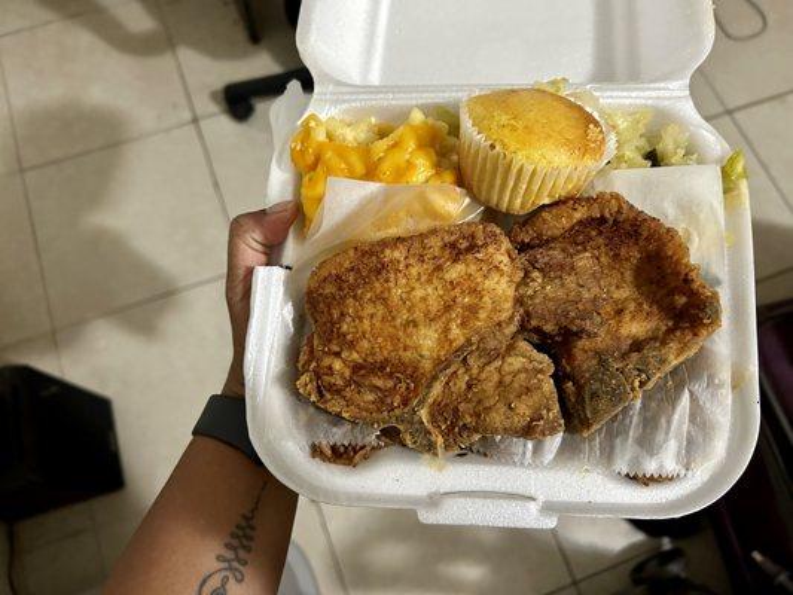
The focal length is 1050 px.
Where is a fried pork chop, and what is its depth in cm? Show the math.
Location: (426, 339)
Edges: (307, 289), (557, 402)
Span in pixels = sqrt((557 - 307)^2 + (402 - 289)^2) = 274 px
Actual span: about 11.8 cm
Depth = focal length * actual span / span in pixels = 1050 * 11.8 / 274 = 45.2 cm
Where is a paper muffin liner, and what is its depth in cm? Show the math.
Location: (518, 173)
Edges: (460, 168), (601, 168)
Span in pixels = 601 - 460 = 141 px
Actual span: about 6.5 cm
Depth = focal length * actual span / span in pixels = 1050 * 6.5 / 141 = 48.4 cm
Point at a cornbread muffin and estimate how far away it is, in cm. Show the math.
Location: (528, 148)
Edges: (460, 149), (612, 146)
Span in pixels = sqrt((612 - 460)^2 + (149 - 146)^2) = 152 px
Actual span: about 6.8 cm
Depth = focal length * actual span / span in pixels = 1050 * 6.8 / 152 = 47.0 cm
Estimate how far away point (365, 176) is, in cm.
50.1
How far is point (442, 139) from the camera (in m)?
0.516
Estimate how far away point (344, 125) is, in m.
0.526
